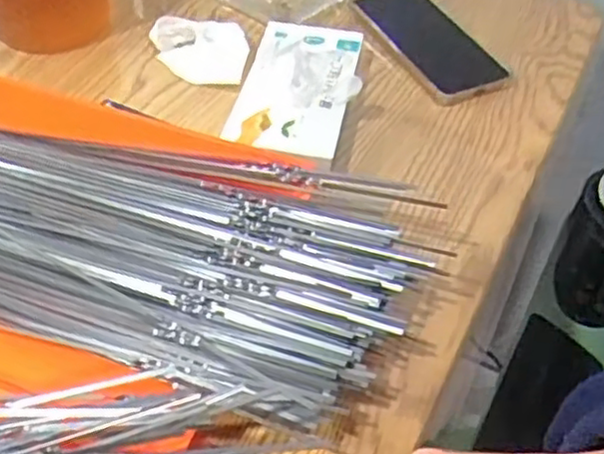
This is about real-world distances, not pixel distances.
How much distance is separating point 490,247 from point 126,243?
10.41 inches

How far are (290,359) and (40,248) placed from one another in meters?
0.19

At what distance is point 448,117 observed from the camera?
625 mm

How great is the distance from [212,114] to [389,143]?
0.15 m

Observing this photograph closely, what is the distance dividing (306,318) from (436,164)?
229 millimetres

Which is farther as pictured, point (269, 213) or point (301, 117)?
point (301, 117)

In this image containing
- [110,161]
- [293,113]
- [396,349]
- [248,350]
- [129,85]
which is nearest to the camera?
[248,350]

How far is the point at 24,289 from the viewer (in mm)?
436

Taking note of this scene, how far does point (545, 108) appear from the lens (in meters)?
0.67

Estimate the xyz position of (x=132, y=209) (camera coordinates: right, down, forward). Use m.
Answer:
(-0.118, -0.012, 0.480)

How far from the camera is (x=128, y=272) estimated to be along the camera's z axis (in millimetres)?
446

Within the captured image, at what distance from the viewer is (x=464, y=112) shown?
24.94 inches

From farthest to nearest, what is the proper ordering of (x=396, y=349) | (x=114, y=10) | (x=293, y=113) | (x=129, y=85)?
(x=114, y=10), (x=129, y=85), (x=293, y=113), (x=396, y=349)

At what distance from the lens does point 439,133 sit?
61.3 cm

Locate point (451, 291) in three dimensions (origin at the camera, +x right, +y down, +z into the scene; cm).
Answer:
(10.3, 4.4, 49.4)

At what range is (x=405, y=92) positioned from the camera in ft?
2.08

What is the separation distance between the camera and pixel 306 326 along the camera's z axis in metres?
0.42

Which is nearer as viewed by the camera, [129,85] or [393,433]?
[393,433]

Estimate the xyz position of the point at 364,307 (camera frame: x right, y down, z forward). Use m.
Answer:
(0.038, 0.049, 0.430)

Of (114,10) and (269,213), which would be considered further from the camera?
(114,10)

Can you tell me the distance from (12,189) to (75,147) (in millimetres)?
56

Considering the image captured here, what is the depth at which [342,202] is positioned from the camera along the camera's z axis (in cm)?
47.2

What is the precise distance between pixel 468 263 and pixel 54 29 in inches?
16.79
